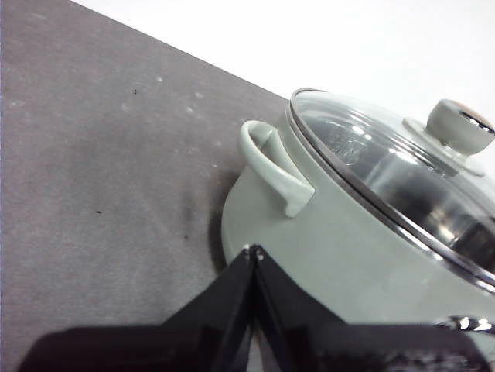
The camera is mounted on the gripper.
With the knob as the reference, the pot located at (368, 201) lies to the left in the picture.
The vertical direction in the image that takes the gripper away from the knob is down.
Vertical direction of the knob from the pot located at (368, 201) in the frame: up
